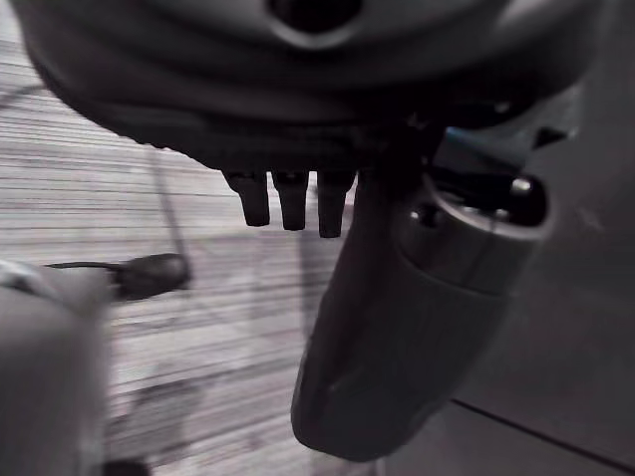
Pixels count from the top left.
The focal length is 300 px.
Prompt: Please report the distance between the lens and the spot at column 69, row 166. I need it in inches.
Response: It's 20.5 inches away.

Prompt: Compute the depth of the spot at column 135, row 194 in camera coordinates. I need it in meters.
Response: About 0.556 meters from the camera.

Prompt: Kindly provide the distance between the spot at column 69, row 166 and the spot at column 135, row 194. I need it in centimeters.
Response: Estimated: 10.6 centimeters.

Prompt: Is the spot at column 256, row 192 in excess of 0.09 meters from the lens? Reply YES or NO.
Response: YES.

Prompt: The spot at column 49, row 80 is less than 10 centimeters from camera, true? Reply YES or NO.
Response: YES.

